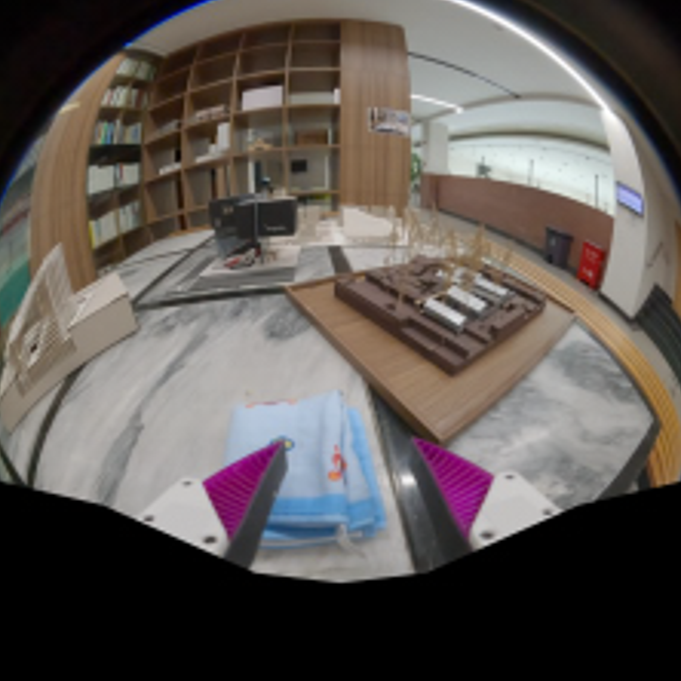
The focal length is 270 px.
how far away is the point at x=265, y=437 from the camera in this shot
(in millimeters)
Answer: 229 mm
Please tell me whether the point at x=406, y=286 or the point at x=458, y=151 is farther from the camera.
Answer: The point at x=458, y=151
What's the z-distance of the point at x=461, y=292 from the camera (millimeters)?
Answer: 446 mm
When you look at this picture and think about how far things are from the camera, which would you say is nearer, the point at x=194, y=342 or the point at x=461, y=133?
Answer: The point at x=194, y=342
